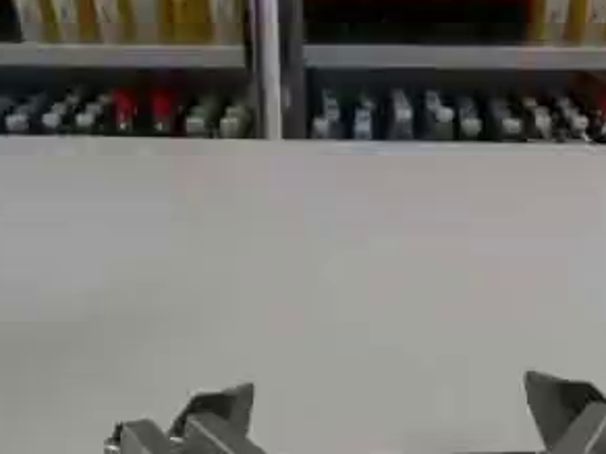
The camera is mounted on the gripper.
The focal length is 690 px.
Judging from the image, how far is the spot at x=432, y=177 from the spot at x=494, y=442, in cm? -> 30.6cm.
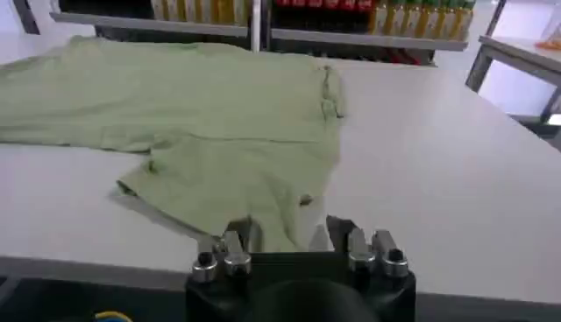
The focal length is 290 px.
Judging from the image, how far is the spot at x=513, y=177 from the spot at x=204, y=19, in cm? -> 129.5cm.
